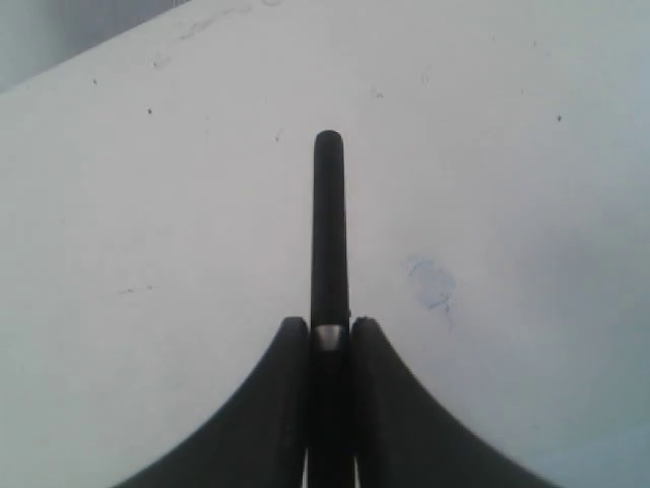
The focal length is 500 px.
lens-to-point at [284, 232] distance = 8 in
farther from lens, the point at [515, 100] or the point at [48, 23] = the point at [48, 23]
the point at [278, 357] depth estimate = 4 in
